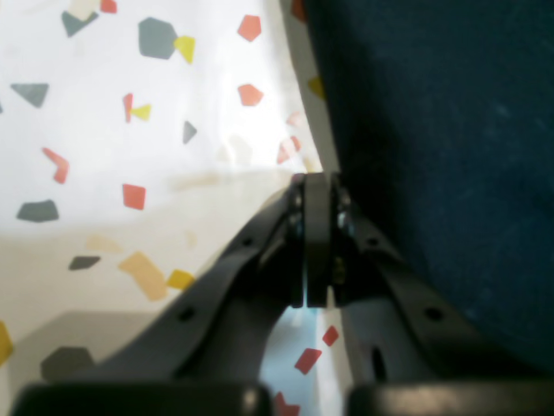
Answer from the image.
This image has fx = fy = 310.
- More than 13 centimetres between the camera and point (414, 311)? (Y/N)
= N.
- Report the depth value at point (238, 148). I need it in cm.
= 12
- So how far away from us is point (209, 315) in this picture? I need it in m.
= 0.07
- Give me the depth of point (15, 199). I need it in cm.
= 11
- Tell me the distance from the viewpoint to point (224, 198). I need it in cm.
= 12
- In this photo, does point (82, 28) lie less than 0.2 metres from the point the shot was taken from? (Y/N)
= Y.
